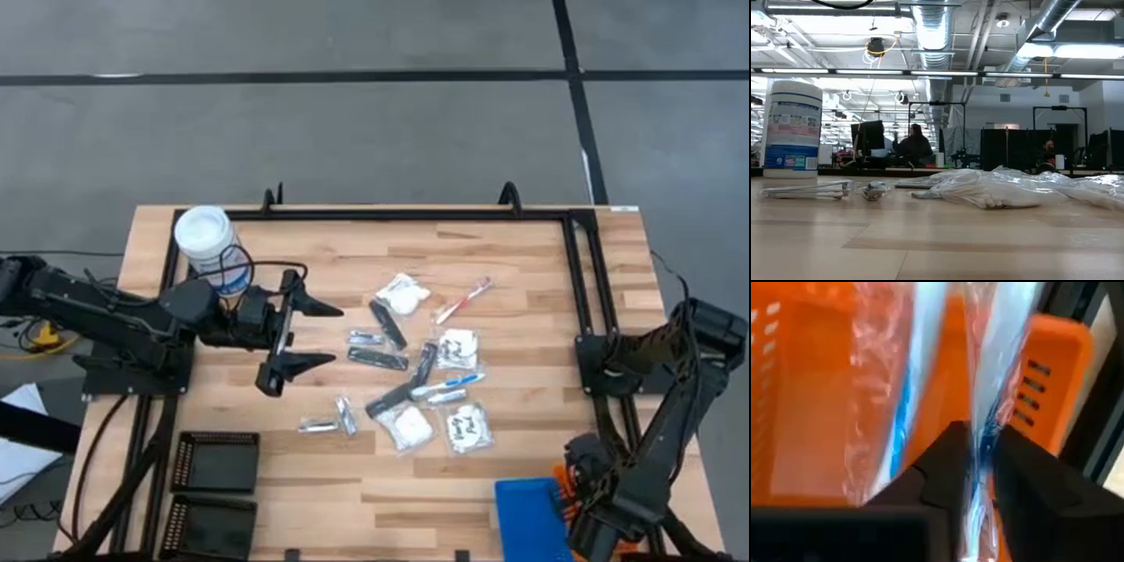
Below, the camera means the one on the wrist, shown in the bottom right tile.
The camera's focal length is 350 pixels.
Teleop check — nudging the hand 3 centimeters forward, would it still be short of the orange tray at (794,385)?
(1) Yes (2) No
(1) Yes
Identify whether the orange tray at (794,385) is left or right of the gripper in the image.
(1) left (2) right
(1) left
